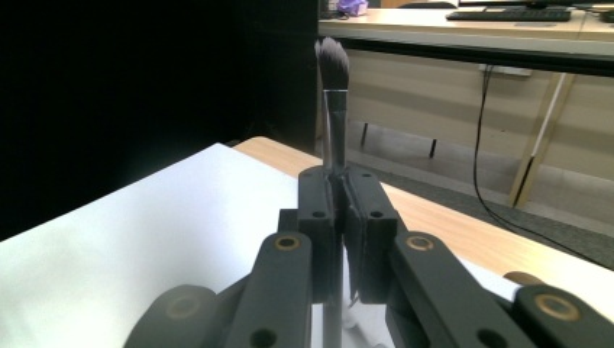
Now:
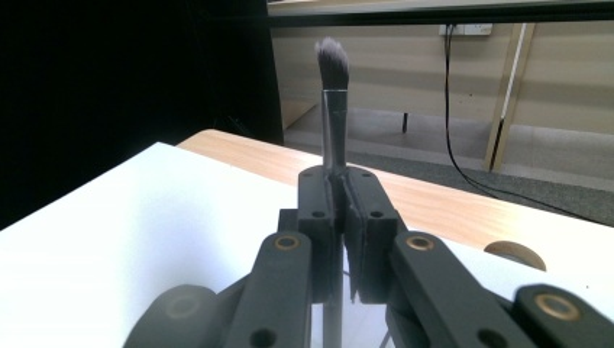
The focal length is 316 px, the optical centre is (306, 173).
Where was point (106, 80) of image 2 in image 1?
[166, 78]
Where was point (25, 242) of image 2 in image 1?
[110, 215]
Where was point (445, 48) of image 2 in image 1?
[483, 83]
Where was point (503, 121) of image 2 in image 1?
[532, 159]
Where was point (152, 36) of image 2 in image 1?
[211, 42]
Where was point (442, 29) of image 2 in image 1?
[482, 66]
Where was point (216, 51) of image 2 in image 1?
[264, 61]
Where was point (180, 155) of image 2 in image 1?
[237, 158]
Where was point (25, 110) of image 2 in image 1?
[98, 98]
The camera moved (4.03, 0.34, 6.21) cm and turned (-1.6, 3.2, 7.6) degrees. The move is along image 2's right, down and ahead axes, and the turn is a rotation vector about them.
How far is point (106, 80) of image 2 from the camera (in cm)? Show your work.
Same point in image 1: (166, 78)
Lens distortion: small
Corrected for the turn = (166, 78) rotated by (1.6, -3.2, -7.6) degrees = (131, 87)
Parallax in x = 131 - 106 = 25 px
Pixels from centre = 131 - 306 = -175 px
Depth = (focal length * move right - pixels from centre * move ahead) / parallax = (316 * 4.03 - (-175) * 6.21) / 25 = (1273.48 - (-1086.75)) / 25 = 2360.23 / 25 = 94.4 cm
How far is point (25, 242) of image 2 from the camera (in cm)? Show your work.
Same point in image 1: (110, 215)
Lens distortion: small
Corrected for the turn = (110, 215) rotated by (1.6, -3.2, -7.6) degrees = (93, 235)
Parallax in x = 93 - 25 = 68 px
Pixels from centre = 93 - 306 = -213 px
Depth = (focal length * move right - pixels from centre * move ahead) / parallax = (316 * 4.03 - (-213) * 6.21) / 68 = (1273.48 - (-1322.73)) / 68 = 2596.21 / 68 = 38.2 cm
